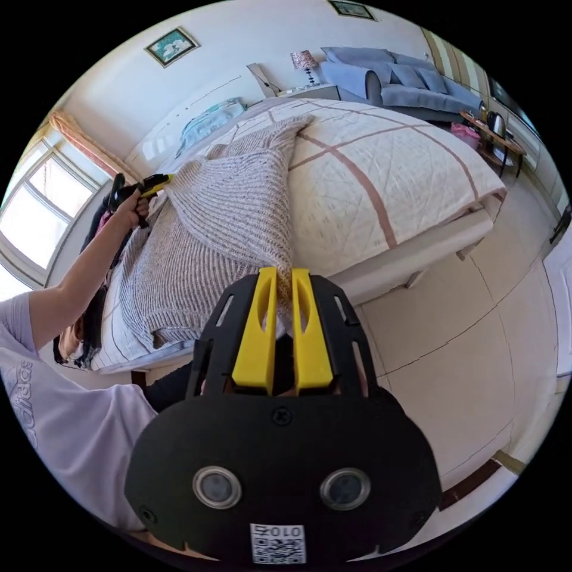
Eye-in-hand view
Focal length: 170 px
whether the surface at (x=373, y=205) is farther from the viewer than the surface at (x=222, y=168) No.
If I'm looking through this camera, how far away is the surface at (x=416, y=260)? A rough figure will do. It's roughly 9 in from the lens.
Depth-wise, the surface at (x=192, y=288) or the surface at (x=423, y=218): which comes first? The surface at (x=423, y=218) is nearer the lens.
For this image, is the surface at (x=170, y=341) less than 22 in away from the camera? Yes.
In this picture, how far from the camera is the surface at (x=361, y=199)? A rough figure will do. 7 in or so.
